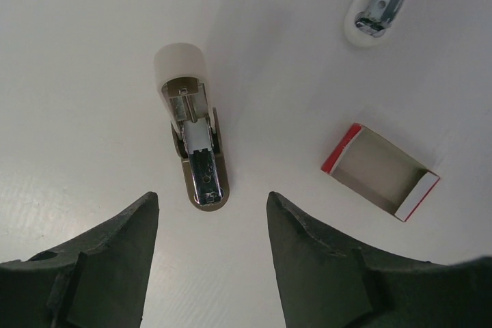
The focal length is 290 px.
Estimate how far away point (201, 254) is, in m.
0.208
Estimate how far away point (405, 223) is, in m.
0.207
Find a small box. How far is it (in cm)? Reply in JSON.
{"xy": [375, 169], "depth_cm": 19.7}
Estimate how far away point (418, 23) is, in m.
0.180
